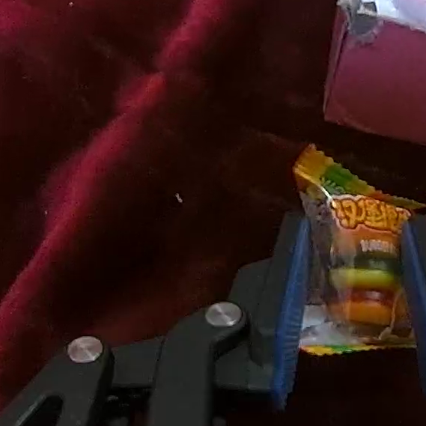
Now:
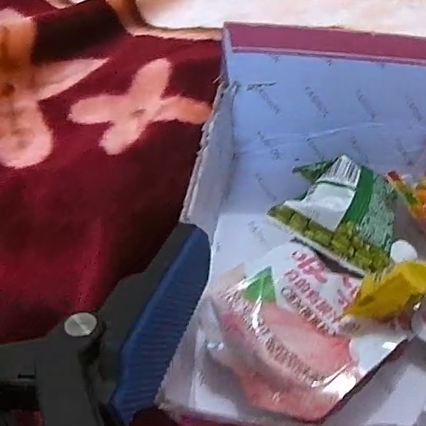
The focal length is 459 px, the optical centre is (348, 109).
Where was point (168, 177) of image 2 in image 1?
out of view
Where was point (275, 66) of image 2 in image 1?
out of view
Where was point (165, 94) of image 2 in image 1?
out of view
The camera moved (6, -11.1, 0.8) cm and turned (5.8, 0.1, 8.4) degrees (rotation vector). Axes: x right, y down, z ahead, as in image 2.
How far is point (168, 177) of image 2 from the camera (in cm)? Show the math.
In image 1: out of view, so can't triangulate
Depth ≈ 22.6 cm
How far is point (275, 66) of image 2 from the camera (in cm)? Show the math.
In image 1: out of view, so can't triangulate
Depth ≈ 22.3 cm
